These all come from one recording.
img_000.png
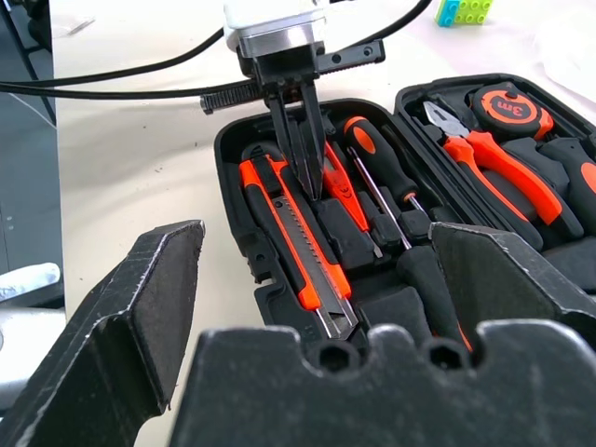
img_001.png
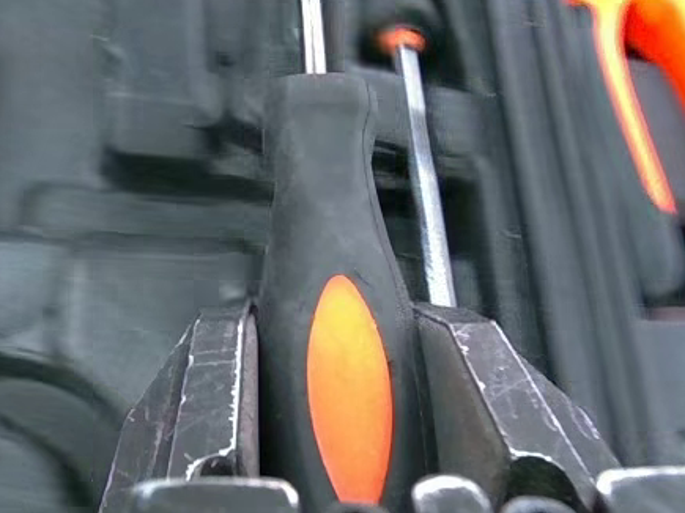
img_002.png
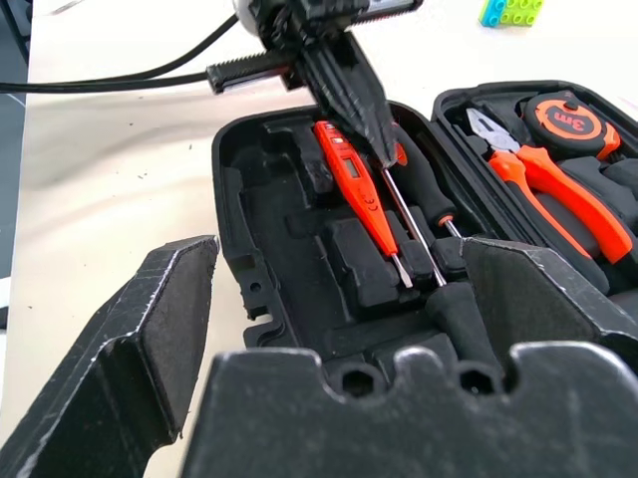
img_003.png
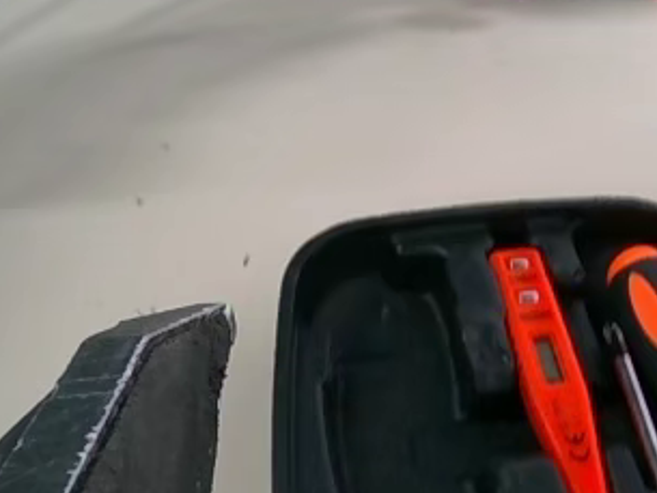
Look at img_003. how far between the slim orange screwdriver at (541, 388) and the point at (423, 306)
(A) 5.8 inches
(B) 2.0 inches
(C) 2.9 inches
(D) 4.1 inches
B
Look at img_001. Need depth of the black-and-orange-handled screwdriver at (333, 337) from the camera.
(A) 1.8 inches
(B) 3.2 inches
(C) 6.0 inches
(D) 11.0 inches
B
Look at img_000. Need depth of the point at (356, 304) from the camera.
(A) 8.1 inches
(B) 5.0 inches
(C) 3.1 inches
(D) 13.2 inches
A
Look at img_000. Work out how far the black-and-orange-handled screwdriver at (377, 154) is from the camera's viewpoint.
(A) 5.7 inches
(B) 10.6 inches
B
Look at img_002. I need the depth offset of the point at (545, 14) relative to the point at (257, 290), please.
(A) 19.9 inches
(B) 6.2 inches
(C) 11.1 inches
C
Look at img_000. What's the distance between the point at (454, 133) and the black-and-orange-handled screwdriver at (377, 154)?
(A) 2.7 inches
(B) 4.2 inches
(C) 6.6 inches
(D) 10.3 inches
A
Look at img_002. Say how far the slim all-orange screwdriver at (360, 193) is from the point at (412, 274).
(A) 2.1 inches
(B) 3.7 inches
A
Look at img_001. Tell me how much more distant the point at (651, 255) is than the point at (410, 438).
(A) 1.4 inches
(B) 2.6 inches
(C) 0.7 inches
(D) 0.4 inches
B
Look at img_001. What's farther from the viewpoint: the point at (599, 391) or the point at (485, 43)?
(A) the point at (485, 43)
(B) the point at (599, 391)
A
